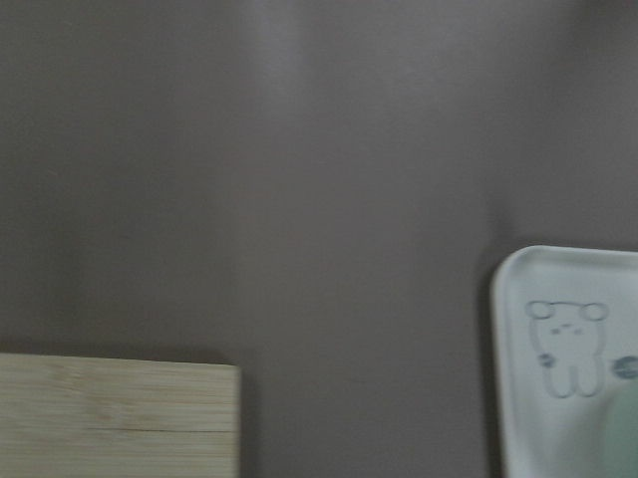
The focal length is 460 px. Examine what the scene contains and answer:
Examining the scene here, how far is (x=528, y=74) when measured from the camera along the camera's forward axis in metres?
0.341

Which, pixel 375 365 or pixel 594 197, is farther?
pixel 594 197

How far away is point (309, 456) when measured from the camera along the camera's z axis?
274 millimetres

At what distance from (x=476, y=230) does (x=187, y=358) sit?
0.202 metres

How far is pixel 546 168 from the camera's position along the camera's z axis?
0.331 m

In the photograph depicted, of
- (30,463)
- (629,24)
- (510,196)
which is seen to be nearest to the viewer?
(30,463)

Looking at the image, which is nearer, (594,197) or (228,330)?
(228,330)

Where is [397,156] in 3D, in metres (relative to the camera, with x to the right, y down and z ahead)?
(0.052, -0.057, 0.312)

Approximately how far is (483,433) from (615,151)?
0.228 metres

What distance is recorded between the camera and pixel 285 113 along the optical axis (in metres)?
0.302

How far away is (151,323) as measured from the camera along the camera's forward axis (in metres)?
0.269

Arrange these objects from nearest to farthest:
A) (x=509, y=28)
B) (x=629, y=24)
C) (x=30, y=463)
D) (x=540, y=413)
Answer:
(x=30, y=463) < (x=540, y=413) < (x=509, y=28) < (x=629, y=24)

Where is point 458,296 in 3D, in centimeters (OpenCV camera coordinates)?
(9.1, 3.6, 30.4)

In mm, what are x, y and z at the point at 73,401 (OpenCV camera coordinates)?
(-130, 84, 243)

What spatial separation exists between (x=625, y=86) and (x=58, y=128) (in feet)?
1.326

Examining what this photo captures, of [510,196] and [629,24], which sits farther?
[629,24]

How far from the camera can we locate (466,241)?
0.311 meters

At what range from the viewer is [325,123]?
0.306 meters

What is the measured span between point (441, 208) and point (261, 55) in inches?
6.16

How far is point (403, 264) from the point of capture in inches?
11.85

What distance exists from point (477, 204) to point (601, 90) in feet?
0.474

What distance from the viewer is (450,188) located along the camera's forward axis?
31.5cm

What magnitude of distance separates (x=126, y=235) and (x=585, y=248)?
30.7 cm
